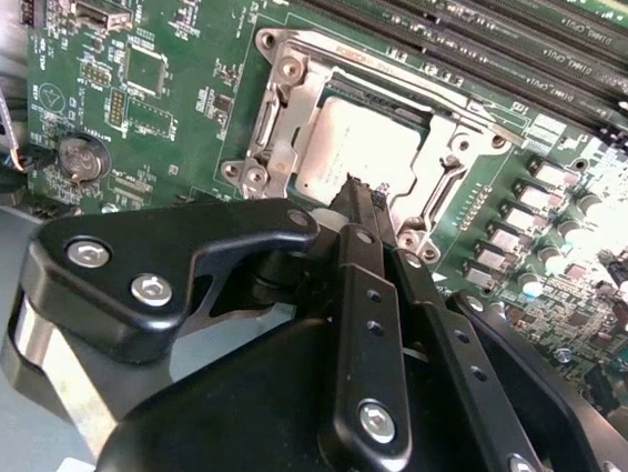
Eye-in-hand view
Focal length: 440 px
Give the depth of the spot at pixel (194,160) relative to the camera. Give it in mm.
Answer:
Around 194 millimeters.
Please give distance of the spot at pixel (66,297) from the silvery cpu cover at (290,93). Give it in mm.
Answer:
Approximately 120 millimeters.
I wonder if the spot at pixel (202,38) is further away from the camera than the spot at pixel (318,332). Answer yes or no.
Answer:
Yes.
